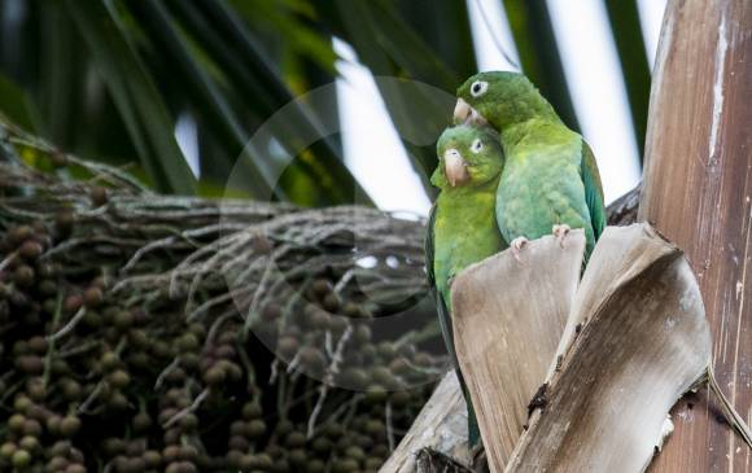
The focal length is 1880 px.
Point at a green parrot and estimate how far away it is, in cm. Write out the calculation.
Pixel: (462, 220)
Edges: (470, 125), (470, 441)
Size in pixels = 441 - 125 = 316 px
Actual size ≈ 16.5 cm
Depth = focal length · actual size / size in pixels = 1880 · 16.5 / 316 = 98.2 cm
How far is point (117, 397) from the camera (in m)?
1.133
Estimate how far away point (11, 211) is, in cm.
120.4
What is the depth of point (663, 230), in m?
0.815
